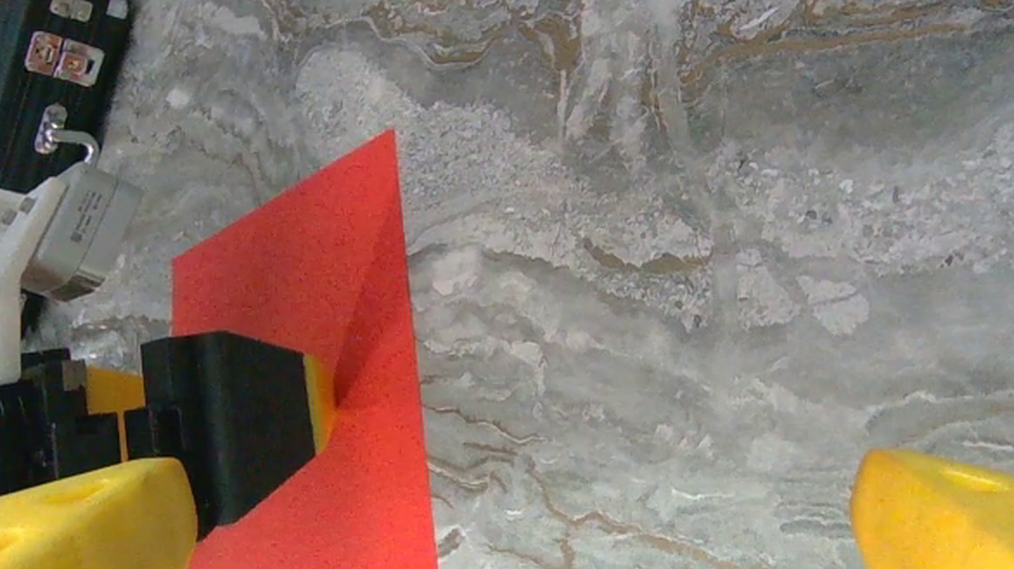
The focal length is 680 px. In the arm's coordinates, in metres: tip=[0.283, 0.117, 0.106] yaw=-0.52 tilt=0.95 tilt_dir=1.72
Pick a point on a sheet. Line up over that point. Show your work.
Sheet: pixel (333, 511)
Spot straight below the gripper: (773, 448)
Gap right in the picture ≈ -0.174 m
Gap up in the picture ≈ -0.027 m
Picture right, in the arm's axes = (cos(yaw), sin(yaw)) = (cos(-0.52), sin(-0.52)) = (0.868, -0.497)
Picture up, in the arm's axes = (-sin(yaw), cos(yaw)) = (0.497, 0.868)
Move = gap right · picture right + gap up · picture up = -0.174 · (0.868, -0.497) + (-0.027) · (0.497, 0.868) = (-0.164, 0.063) m
Goal = tip + move = (0.283, 0.117) + (-0.164, 0.063) = (0.119, 0.180) m
Length of the move = √((-0.164)² + 0.063²) = 0.176 m
Lined up to begin with (within 0.02 m)? 0.176 ≥ 0.02, so no
